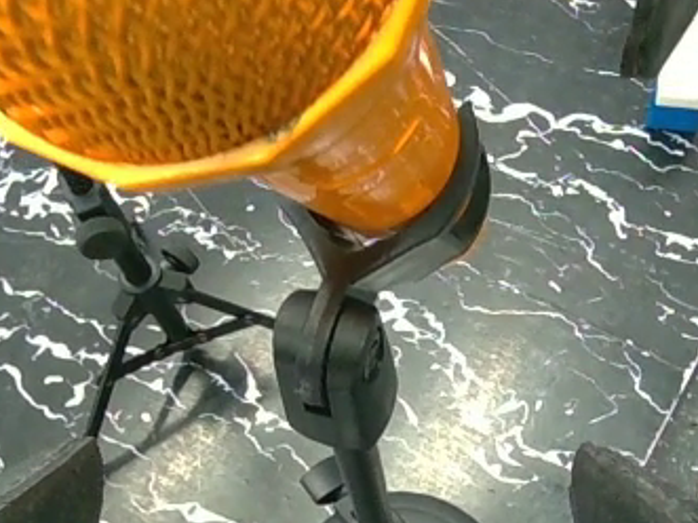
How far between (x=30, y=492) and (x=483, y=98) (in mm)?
507

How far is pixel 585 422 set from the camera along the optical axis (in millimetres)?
448

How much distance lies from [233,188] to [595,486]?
1.494 ft

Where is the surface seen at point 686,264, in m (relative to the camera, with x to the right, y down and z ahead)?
(0.201, 0.002, 0.494)

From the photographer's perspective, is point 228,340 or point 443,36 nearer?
point 228,340

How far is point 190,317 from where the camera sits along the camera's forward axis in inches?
20.26

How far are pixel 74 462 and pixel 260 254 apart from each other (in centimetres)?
40.2

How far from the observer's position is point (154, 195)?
0.571 m

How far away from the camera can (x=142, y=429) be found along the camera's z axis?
478mm

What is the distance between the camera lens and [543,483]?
0.432 meters

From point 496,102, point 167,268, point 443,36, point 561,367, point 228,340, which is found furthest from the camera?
point 443,36

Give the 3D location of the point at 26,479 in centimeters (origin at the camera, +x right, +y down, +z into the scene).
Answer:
(-4.7, 3.2, 11.7)

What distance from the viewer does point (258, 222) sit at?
547 mm

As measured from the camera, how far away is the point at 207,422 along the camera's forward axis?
0.475m

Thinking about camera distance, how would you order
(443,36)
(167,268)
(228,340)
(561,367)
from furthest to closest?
(443,36), (228,340), (561,367), (167,268)

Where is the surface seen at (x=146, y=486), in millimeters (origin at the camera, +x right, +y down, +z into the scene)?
(-115, 128, 458)

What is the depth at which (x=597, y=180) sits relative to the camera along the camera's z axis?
1.750 ft

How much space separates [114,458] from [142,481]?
0.076 feet

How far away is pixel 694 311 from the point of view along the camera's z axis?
47.7 centimetres

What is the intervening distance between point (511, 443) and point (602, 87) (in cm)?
26.3

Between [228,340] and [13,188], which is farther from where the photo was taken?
[13,188]

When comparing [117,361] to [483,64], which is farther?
[483,64]

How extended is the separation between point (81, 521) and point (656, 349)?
398 mm
